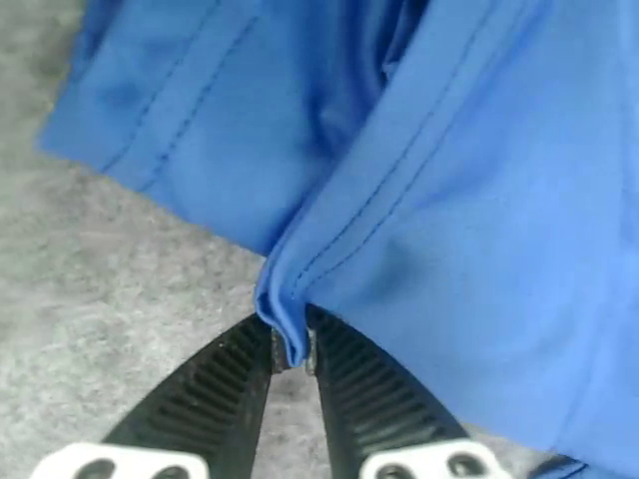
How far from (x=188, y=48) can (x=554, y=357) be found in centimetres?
14.2

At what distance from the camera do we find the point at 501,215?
13.2cm

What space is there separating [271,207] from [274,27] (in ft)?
0.138

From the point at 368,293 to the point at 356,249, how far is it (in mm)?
15

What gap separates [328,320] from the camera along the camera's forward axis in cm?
11.9

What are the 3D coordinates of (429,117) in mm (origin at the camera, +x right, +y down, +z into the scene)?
(29, -30, 116)

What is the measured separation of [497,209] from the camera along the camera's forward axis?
13.1 centimetres

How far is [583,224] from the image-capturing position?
139 mm

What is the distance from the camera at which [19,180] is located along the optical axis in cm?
10.1

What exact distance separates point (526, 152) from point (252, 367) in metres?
0.095

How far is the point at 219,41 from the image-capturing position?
103 millimetres

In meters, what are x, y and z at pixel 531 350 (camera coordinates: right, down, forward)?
(0.069, 0.037, 0.146)

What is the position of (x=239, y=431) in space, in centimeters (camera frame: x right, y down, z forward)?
(-1.5, 3.8, 8.8)

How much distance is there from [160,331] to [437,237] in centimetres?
8.0

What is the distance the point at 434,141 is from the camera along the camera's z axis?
118 mm

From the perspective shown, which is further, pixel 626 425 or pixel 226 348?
pixel 626 425

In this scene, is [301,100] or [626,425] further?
[626,425]

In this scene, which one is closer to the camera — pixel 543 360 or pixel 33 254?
pixel 33 254

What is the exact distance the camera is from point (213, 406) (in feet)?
0.291

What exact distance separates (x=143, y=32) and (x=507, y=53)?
88mm

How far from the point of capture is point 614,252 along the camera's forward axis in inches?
5.66
